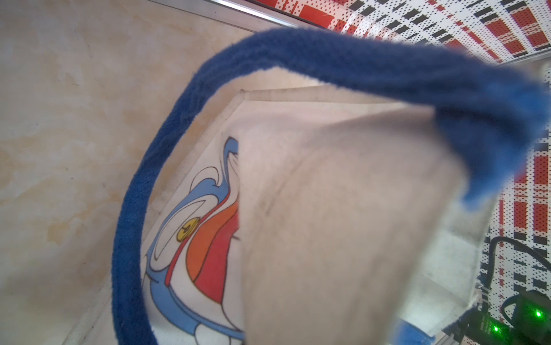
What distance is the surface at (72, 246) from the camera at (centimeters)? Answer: 19.9 centimeters
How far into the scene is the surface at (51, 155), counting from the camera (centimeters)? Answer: 19.3 centimeters
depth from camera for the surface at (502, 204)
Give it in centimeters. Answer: 58.1 centimeters
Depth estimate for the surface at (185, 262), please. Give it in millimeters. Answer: 122 millimeters
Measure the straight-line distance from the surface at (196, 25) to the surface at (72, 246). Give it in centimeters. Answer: 28.5 centimeters
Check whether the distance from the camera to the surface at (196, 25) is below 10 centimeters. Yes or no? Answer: no
